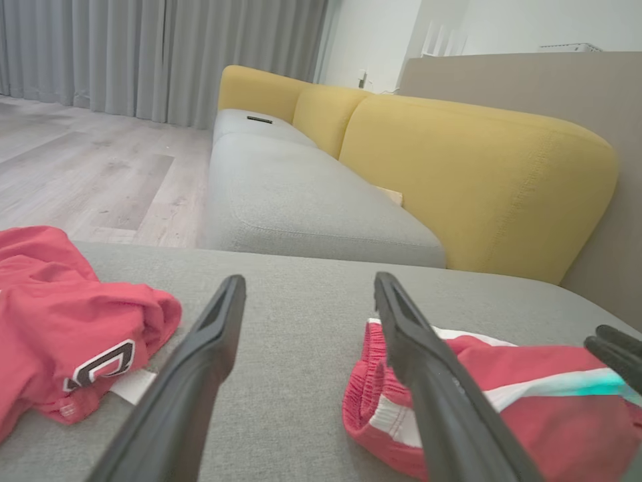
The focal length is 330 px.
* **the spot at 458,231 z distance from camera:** 0.9 m
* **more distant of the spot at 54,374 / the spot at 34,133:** The spot at 34,133
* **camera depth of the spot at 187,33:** 3.1 m
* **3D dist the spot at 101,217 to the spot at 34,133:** 1.4 m
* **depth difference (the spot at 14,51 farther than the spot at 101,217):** 1.5 m
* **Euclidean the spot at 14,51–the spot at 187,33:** 1.5 m
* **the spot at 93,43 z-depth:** 2.9 m
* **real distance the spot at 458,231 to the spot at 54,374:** 0.9 m
